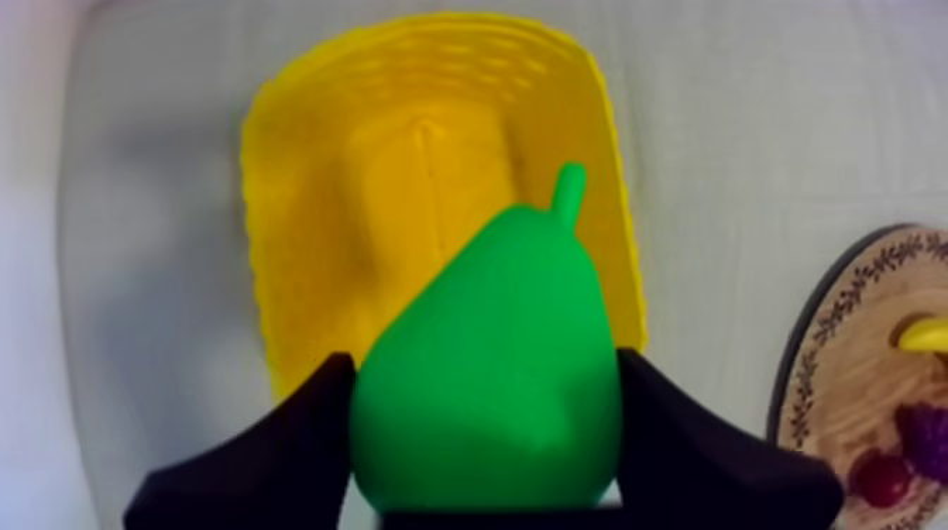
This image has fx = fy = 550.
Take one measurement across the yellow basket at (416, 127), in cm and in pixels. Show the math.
True size ≈ 19.3 cm
Edges: (247, 219), (619, 171)
Size in the image = √((619 - 247)² + (219 - 171)²) = 375 px
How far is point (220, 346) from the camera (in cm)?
37.1
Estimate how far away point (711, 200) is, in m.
0.380
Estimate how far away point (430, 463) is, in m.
0.105
